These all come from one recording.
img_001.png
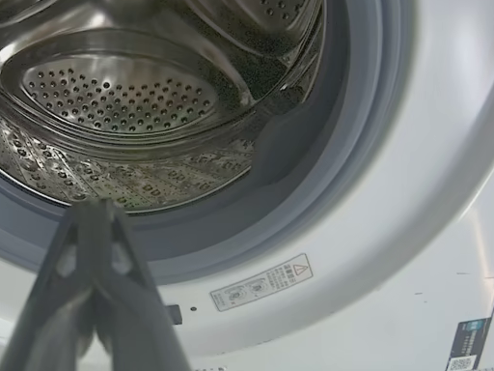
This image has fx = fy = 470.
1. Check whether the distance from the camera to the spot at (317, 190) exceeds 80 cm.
No.
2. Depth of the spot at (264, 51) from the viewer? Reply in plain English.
The spot at (264, 51) lies at roughly 69.1 cm from the camera.
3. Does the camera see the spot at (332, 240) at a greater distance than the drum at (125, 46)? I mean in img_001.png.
No.
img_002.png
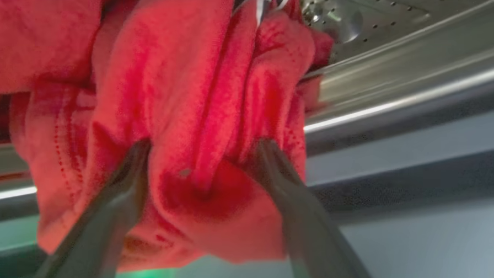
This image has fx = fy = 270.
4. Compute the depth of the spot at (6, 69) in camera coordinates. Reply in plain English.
The z-distance from the camera to the spot at (6, 69) is 9.1 cm.
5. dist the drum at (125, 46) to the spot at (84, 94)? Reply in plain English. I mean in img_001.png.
The spot at (84, 94) lies at a distance from the drum at (125, 46) of about 9.7 cm.
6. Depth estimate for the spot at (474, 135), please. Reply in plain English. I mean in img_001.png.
Relative to the camera, the spot at (474, 135) sits at a depth of 34.8 cm.
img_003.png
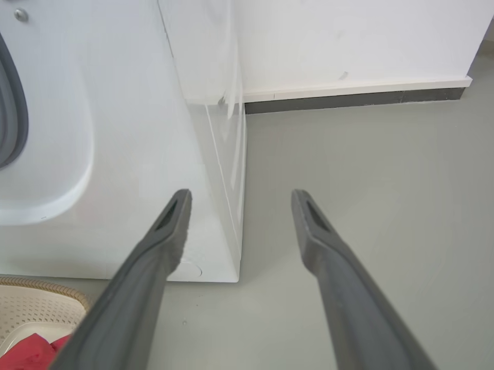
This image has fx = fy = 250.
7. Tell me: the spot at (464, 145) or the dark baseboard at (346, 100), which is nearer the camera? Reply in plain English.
In this photo, of the spot at (464, 145) and the dark baseboard at (346, 100), the one closer to the camera is the spot at (464, 145).
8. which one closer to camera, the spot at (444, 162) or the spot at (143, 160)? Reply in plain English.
Of the spot at (444, 162) and the spot at (143, 160), nearest the camera position is the spot at (143, 160).
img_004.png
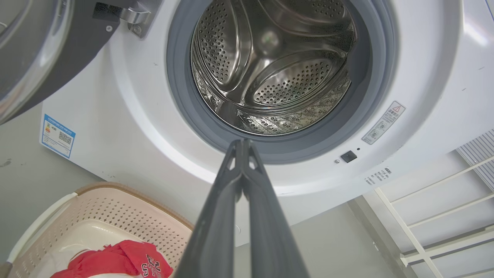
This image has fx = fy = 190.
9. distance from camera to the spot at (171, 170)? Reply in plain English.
The spot at (171, 170) sits 41.7 cm from the camera.
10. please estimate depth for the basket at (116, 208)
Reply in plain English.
The photo places the basket at (116, 208) at a depth of 40.7 cm.
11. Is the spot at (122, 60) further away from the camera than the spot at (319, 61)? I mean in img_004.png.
No.
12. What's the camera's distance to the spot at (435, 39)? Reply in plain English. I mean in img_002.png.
The depth of the spot at (435, 39) is 11.0 cm.
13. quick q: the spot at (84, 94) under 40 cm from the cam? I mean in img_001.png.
No.
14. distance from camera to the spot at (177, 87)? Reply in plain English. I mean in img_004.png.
The spot at (177, 87) is at a depth of 32.3 cm.
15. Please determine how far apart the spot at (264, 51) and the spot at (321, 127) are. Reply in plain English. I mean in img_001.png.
Measured point to point, the spot at (264, 51) and the spot at (321, 127) are 37.0 cm apart.
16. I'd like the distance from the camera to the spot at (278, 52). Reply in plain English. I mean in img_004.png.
Along the camera's viewing axis, the spot at (278, 52) is 62.7 cm out.
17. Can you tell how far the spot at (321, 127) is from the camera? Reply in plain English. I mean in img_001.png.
From where the picture was taken, the spot at (321, 127) is about 35.1 cm away.
